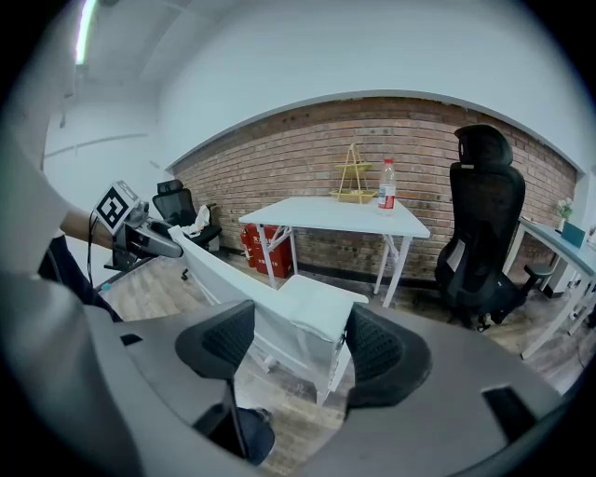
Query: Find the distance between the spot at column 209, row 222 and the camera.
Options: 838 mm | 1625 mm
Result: 1625 mm
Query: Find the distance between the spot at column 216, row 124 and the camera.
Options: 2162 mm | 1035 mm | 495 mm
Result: 1035 mm
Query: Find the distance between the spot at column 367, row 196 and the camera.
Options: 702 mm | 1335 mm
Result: 702 mm
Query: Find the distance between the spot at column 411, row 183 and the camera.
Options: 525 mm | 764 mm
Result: 764 mm
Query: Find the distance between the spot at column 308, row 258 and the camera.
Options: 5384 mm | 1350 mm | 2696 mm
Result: 1350 mm
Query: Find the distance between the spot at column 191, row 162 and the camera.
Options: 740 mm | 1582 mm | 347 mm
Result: 1582 mm
